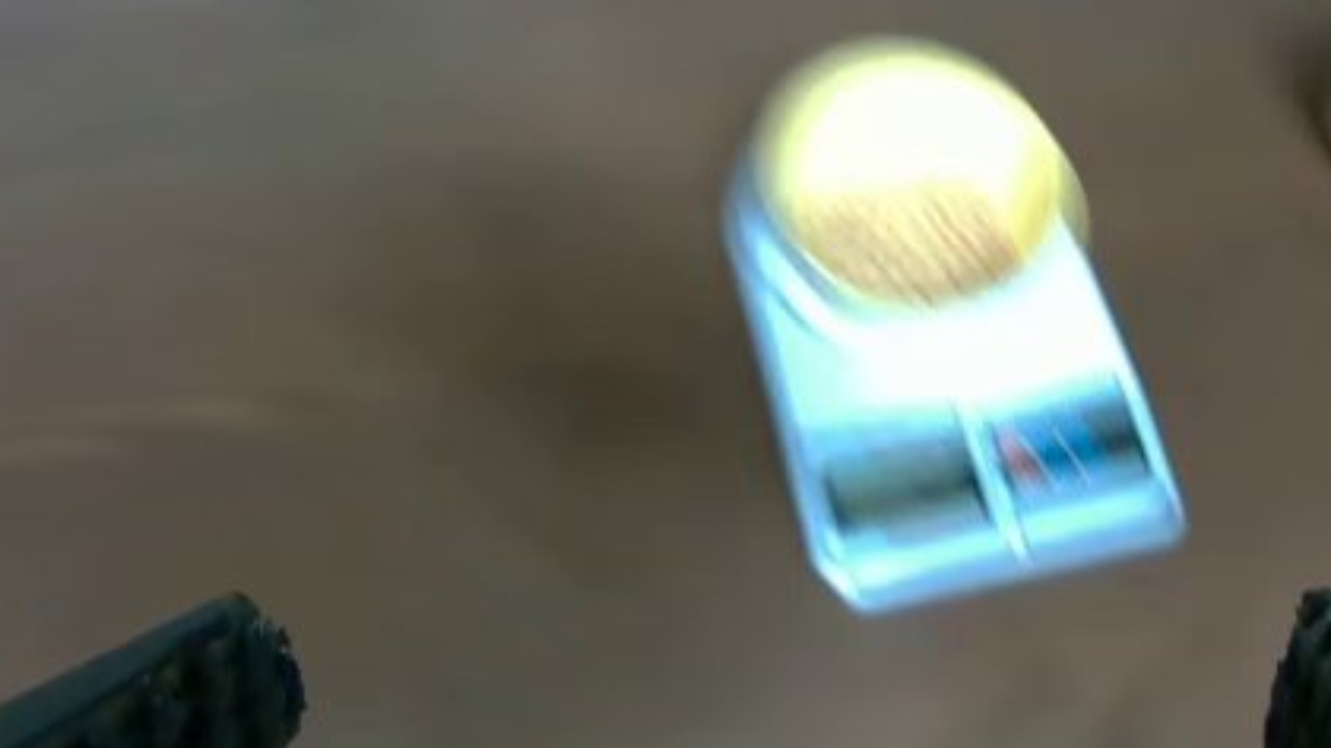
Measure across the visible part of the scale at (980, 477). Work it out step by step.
Actual size: about 15.9 cm
Edge pixels: (771, 399), (1109, 313)
Apparent size = sqrt((1109 - 771)^2 + (399 - 313)^2) = 349 px
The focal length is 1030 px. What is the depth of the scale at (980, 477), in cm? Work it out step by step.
Depth = focal length * actual size / apparent size = 1030 * 15.9 / 349 = 46.9 cm
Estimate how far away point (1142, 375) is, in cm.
48.5
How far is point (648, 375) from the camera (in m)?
0.459
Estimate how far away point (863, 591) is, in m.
0.406
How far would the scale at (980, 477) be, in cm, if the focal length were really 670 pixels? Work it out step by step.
Depth = focal length * actual size / apparent size = 670 * 15.9 / 349 = 30.5 cm
